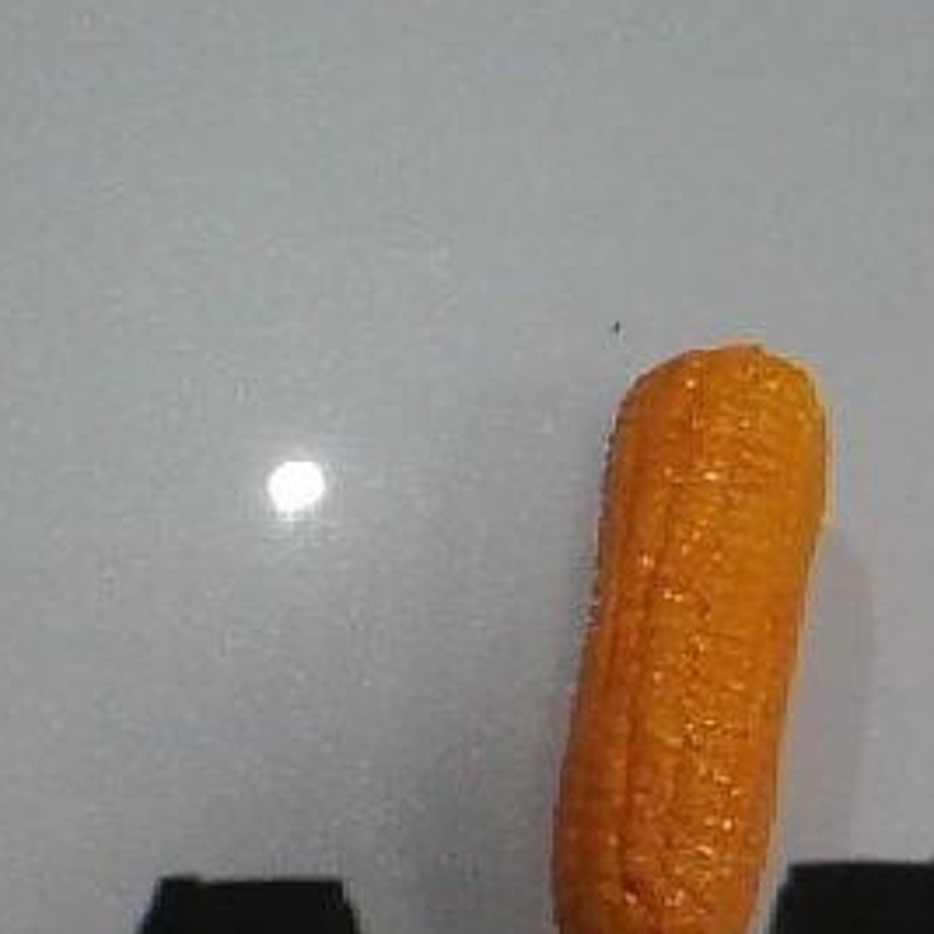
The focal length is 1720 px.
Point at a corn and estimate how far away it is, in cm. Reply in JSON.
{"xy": [708, 529], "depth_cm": 32.0}
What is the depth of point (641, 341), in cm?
39.5
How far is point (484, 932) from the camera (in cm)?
33.0
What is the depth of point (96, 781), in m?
0.35
